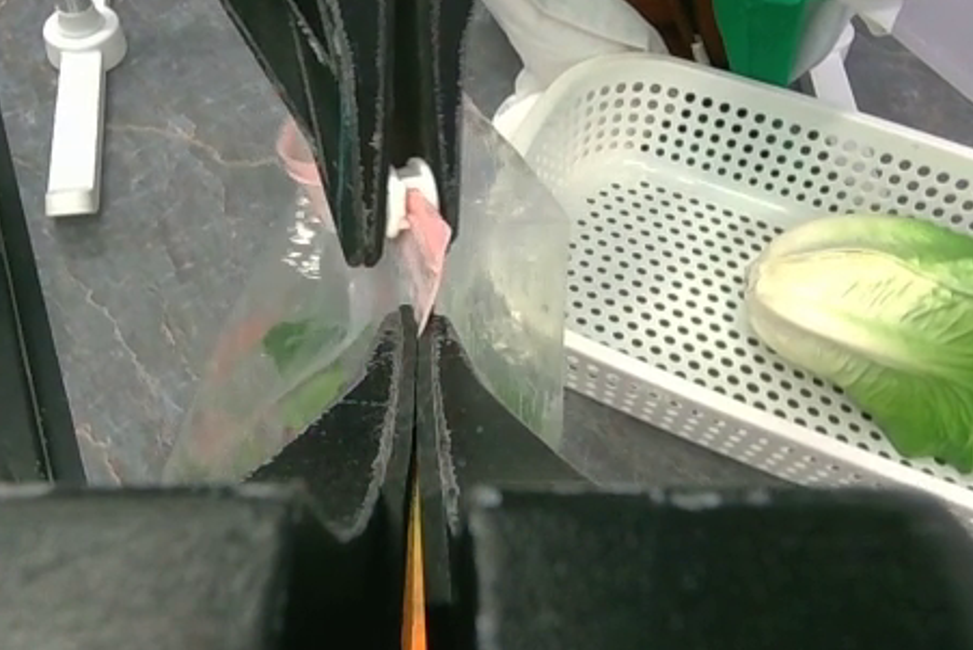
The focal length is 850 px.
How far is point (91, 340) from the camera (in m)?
0.51
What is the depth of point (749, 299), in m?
0.48
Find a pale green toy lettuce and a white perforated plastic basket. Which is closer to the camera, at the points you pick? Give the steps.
Pale green toy lettuce: at (948, 331), depth ≈ 43.8 cm
White perforated plastic basket: at (680, 165), depth ≈ 59.5 cm
Comparison: 43.8 < 59.5
Closer: pale green toy lettuce
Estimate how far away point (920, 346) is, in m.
0.44
